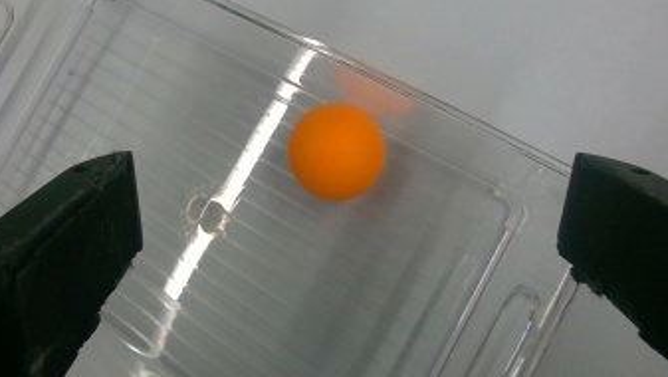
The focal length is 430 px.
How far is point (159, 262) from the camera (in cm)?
21.8
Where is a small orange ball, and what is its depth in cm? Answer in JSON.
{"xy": [335, 143], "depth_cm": 16.9}
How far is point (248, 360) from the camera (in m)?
0.202
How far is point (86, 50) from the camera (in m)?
0.247
